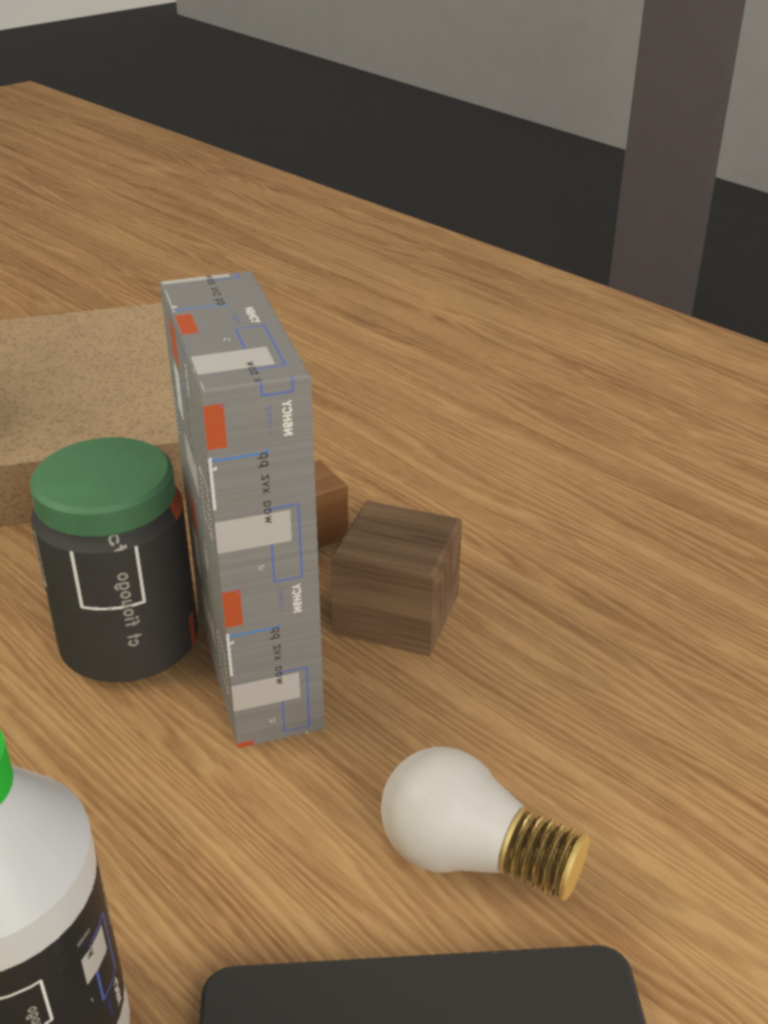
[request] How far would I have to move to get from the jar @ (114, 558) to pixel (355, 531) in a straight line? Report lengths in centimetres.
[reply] 11.7 centimetres
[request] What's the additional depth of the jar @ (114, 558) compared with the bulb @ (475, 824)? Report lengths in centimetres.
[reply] 6.5 centimetres
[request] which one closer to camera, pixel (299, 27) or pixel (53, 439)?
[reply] Pixel (53, 439)
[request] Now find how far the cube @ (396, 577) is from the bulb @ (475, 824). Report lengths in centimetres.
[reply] 13.7 centimetres
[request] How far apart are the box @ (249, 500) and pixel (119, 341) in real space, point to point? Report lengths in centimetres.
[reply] 34.6 centimetres
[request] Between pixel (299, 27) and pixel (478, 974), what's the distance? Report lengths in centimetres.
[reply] 468.8 centimetres
